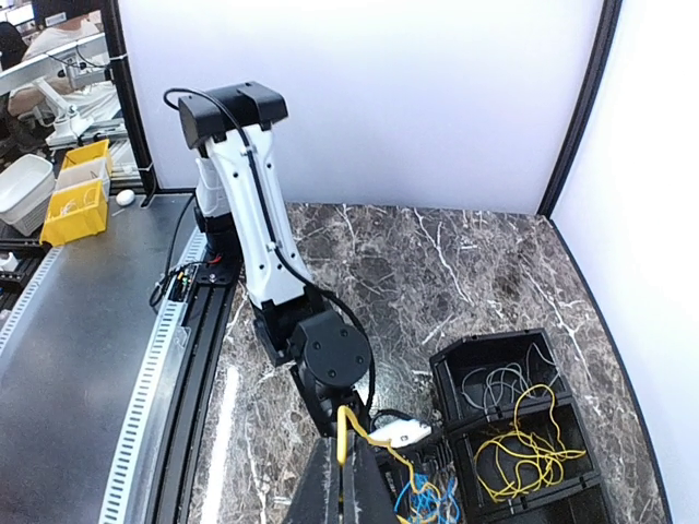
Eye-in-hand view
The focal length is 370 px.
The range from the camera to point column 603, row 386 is 20.1 in.
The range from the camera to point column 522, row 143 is 30.4 in.
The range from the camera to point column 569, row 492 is 13.0 in.
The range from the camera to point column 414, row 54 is 25.3 in.
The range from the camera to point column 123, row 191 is 32.7 in.
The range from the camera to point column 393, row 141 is 30.9 in.
